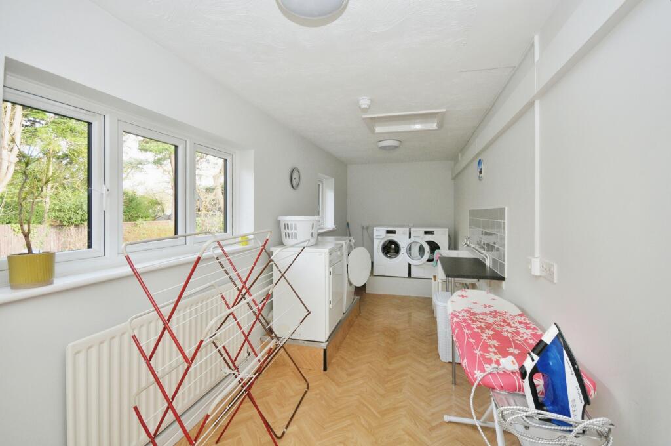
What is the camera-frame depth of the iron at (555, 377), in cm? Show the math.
Opposite edges: (551, 324), (581, 420)
Physical span parallel to the image plane ≈ 31.8 cm
Span in the image = sqrt((581 - 551)^2 + (420 - 324)^2) = 101 px
Focal length ≈ 280 px
Distance = focal length * physical span / span in the image = 280 * 31.8 / 101 = 88.2 cm
